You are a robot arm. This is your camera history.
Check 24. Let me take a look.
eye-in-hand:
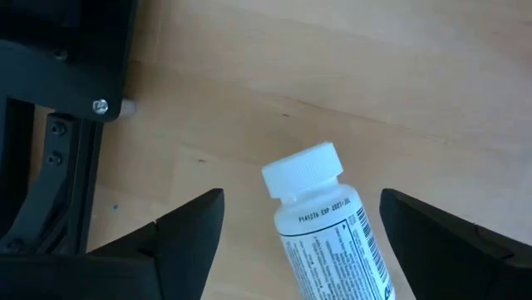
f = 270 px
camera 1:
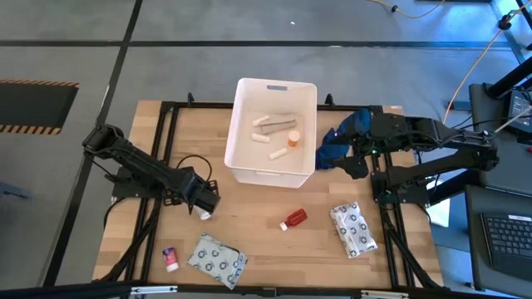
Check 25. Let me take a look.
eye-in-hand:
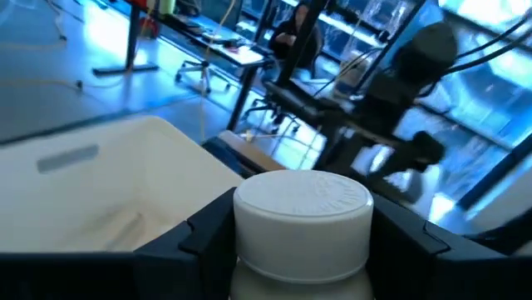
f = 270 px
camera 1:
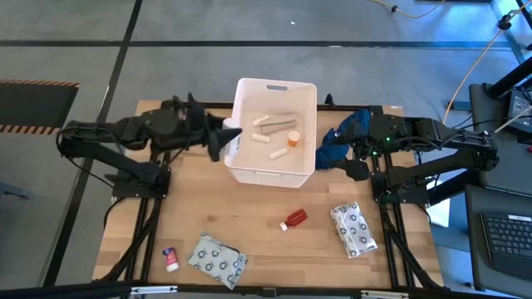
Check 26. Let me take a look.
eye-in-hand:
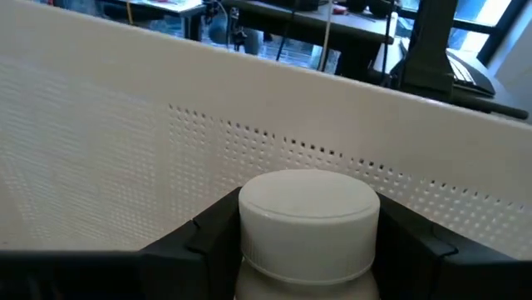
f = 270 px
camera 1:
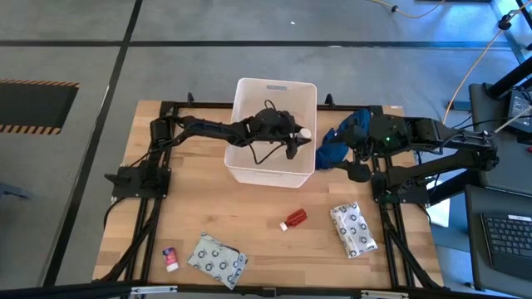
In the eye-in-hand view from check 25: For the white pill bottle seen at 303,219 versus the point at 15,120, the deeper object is the point at 15,120.
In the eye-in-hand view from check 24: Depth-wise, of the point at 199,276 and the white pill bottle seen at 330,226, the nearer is the point at 199,276.
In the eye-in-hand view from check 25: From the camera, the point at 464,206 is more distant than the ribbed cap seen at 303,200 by 290.9 centimeters.
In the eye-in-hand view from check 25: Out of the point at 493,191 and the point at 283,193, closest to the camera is the point at 283,193.
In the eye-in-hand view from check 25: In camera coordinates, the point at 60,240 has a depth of 43.2 centimeters.
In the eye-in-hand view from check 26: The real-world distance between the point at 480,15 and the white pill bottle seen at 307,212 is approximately 337.3 centimeters.
